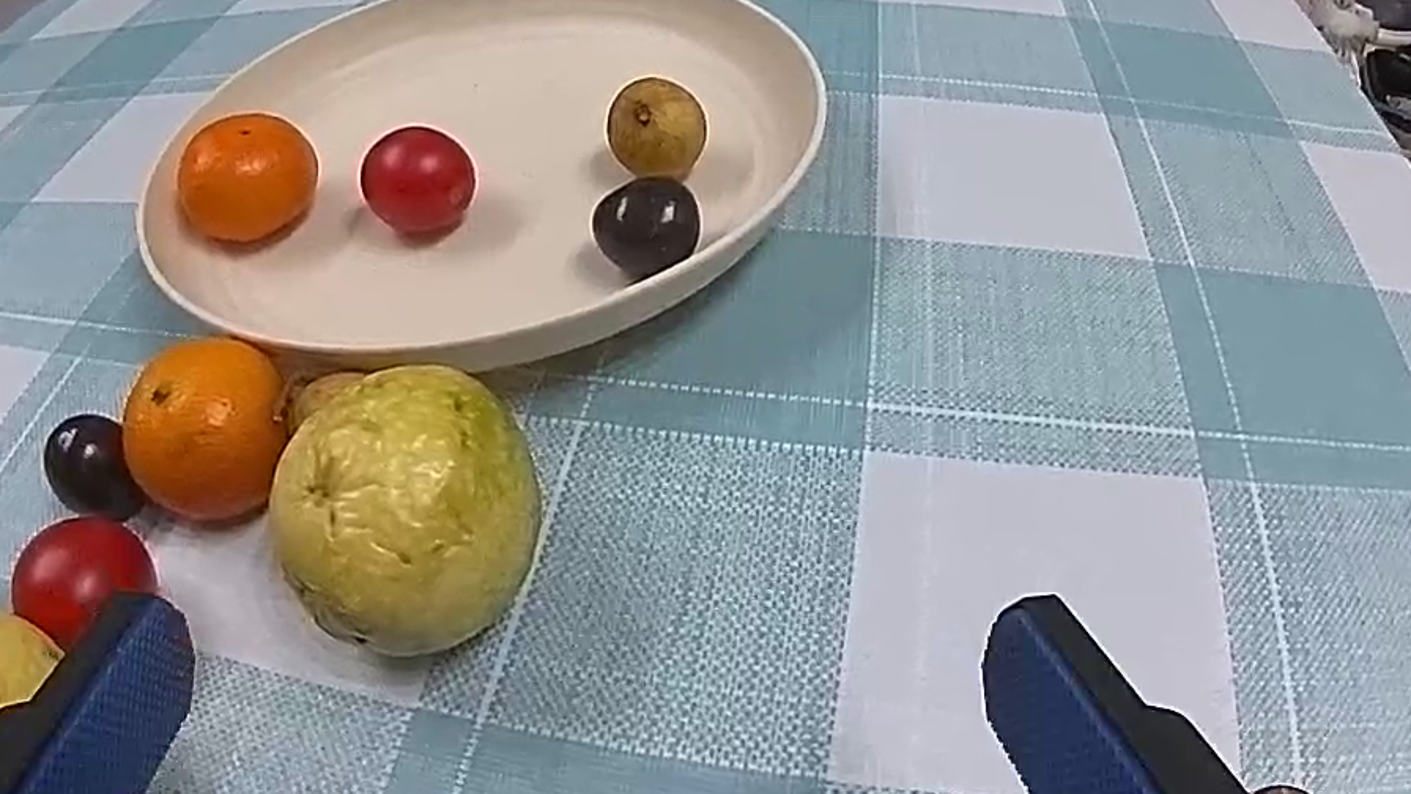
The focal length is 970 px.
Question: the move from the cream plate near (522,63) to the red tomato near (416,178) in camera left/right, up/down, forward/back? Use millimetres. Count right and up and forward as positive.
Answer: (-23, -57, -84)

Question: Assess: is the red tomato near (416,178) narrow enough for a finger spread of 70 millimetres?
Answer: yes

